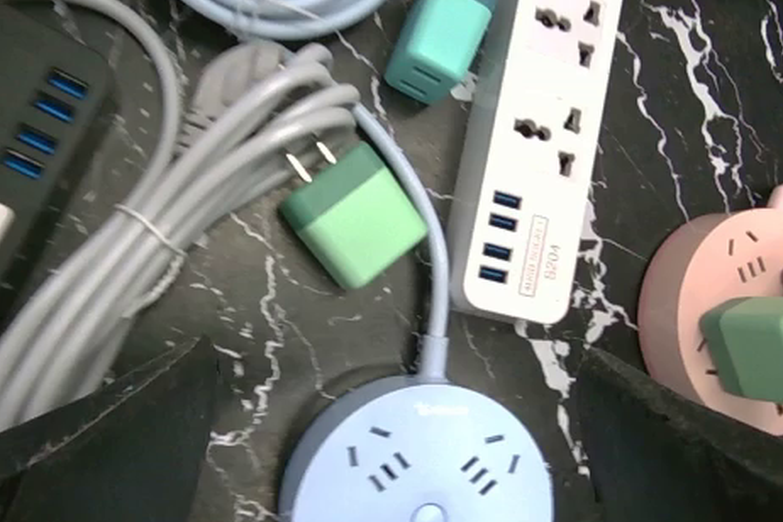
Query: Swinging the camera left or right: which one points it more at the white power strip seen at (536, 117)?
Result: right
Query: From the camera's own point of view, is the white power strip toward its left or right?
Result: right
